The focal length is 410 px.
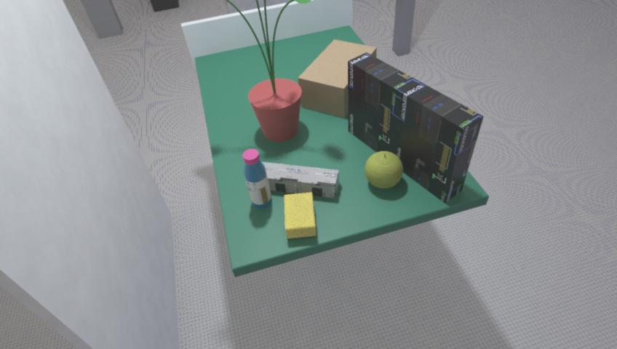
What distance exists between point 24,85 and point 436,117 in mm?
783

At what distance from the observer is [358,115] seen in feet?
3.049

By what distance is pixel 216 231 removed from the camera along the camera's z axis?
1.708 m

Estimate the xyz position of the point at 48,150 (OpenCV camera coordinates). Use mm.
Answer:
(-520, -47, 812)

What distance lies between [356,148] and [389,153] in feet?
0.440

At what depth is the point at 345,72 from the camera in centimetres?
102.2

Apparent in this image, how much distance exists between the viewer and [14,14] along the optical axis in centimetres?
82.1

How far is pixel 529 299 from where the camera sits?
4.589ft

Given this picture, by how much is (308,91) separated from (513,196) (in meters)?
1.144

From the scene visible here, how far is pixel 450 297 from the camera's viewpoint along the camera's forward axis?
1.428 meters

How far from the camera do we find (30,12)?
0.897 meters

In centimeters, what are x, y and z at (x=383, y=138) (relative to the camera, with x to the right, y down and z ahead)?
(16.4, -7.9, 89.1)

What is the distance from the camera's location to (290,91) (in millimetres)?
942

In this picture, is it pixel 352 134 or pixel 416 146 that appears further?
pixel 352 134

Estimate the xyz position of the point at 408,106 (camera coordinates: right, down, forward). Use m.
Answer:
(0.190, -0.129, 0.770)

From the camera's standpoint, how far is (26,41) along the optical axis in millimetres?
841

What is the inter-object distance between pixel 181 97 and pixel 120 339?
175.4cm

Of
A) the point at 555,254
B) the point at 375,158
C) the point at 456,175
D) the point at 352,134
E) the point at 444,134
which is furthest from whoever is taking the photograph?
the point at 555,254

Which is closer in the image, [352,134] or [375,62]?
[375,62]

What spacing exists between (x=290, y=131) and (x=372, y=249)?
0.789 m

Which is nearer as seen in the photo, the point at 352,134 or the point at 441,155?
the point at 441,155

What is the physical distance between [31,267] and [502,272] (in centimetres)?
143.2

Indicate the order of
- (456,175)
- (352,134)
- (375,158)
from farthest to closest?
(352,134) > (375,158) > (456,175)
